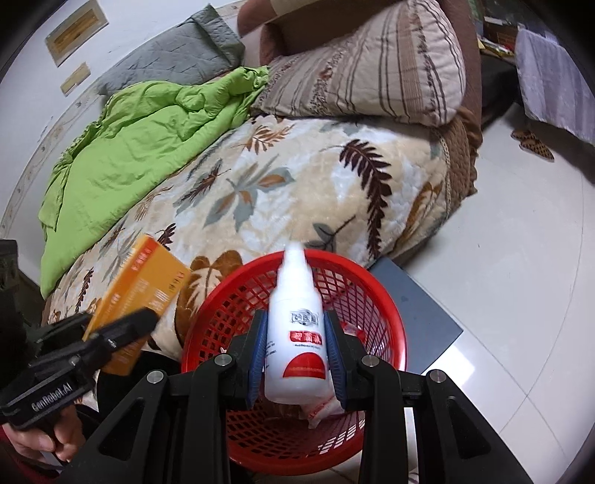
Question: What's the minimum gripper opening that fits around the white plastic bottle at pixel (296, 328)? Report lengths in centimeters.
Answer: 2.8

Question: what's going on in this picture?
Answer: a black gripper is holding a white bottle over a red basket, next to a bed with a leaf-patterned cover, a green blanket and a striped pillow.

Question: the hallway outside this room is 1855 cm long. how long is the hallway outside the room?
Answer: 1855 cm

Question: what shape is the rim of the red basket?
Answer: round, like a circle

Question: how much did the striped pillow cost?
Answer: i can't tell its price from the photo.

